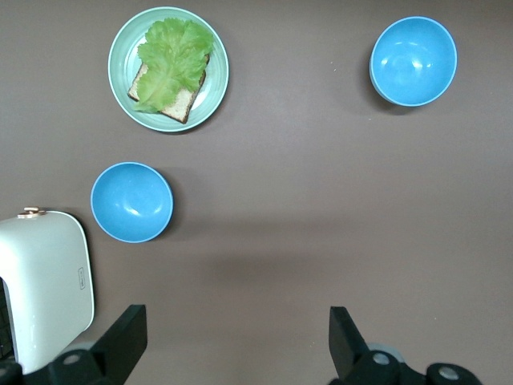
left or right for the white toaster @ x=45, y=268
left
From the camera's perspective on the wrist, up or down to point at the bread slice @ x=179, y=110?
up
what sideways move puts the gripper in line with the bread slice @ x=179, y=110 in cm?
left: 12.4cm
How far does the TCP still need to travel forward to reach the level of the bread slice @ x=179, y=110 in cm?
37.2cm
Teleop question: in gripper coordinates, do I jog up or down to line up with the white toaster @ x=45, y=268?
down
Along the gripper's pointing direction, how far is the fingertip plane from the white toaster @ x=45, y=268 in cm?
28.1cm
